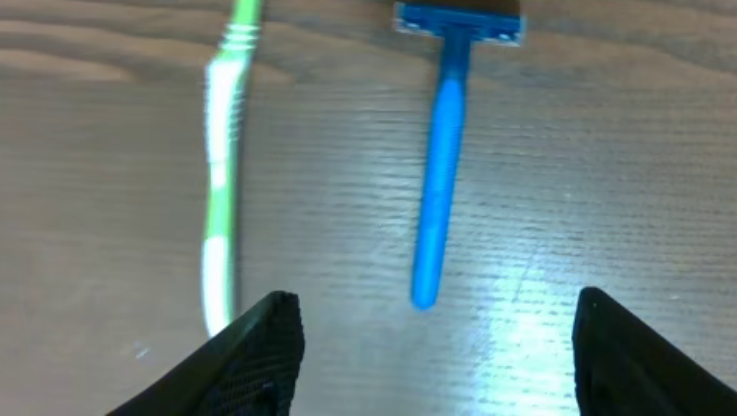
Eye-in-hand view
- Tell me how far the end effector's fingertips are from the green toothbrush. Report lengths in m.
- Roughly 0.120 m.
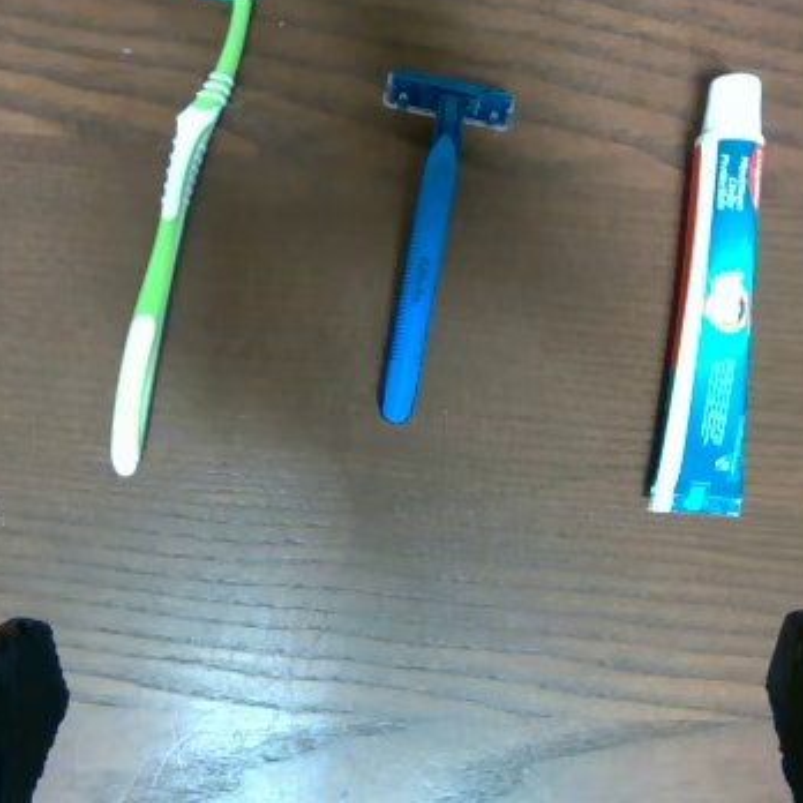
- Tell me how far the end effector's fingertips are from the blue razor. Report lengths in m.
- Roughly 0.196 m.
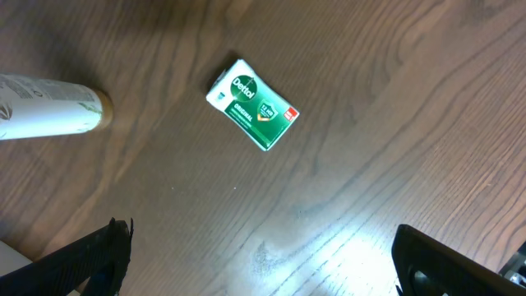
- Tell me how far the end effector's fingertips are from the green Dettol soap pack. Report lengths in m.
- Roughly 0.201 m.
